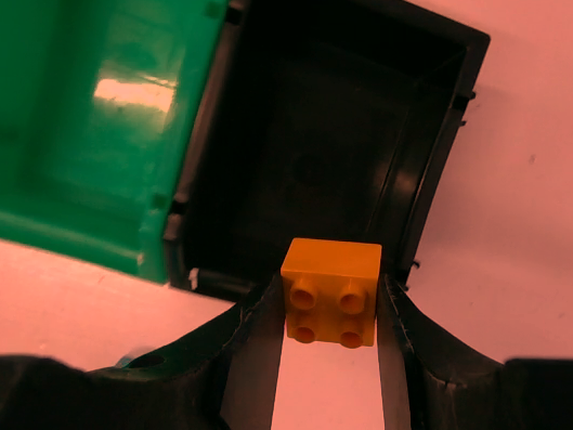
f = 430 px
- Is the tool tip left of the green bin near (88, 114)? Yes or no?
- No
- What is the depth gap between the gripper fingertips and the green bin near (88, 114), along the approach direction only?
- About 14 cm
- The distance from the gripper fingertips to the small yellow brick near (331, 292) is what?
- About 1 cm
